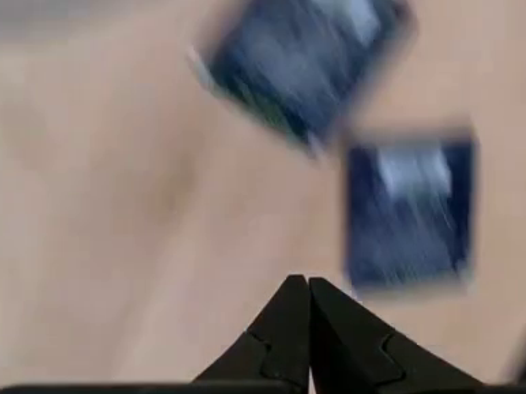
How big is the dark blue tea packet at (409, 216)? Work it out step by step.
Actual span ≈ 6.8 cm
Endpoints: (409, 142), (409, 284)
Span in pixels = 284 − 142 = 142 px
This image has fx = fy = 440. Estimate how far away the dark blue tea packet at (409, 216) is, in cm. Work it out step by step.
Distance = focal length × actual span / span in pixels = 440 × 6.8 / 142 = 21.1 cm
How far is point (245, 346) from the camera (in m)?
0.070
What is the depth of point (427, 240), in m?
0.211
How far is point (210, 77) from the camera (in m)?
0.181
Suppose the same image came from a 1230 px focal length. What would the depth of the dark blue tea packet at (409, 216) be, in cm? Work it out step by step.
Distance = focal length × actual span / span in pixels = 1230 × 6.8 / 142 = 58.9 cm
